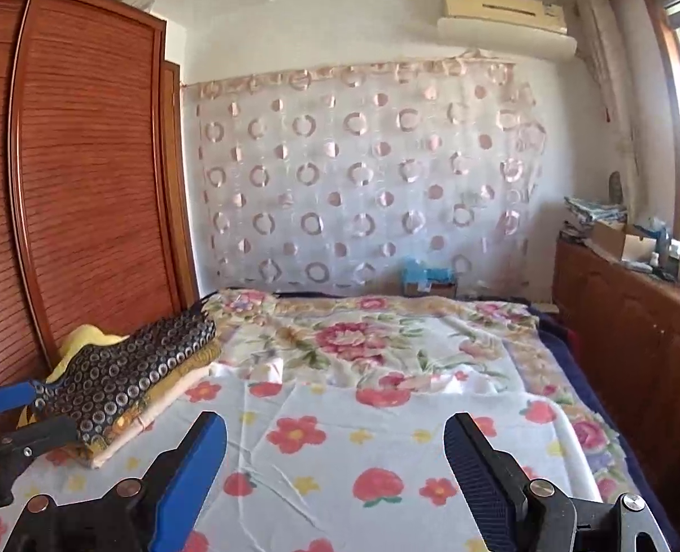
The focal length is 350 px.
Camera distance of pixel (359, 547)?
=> About 0.8 feet
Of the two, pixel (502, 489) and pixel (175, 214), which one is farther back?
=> Pixel (175, 214)
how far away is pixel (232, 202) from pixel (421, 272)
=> About 4.3 feet
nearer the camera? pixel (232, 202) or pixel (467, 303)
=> Pixel (467, 303)
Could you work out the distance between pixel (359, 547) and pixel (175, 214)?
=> About 4.9 feet
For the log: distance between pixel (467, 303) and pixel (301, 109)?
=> About 5.1 feet
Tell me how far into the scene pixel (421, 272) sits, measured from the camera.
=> About 7.0 feet
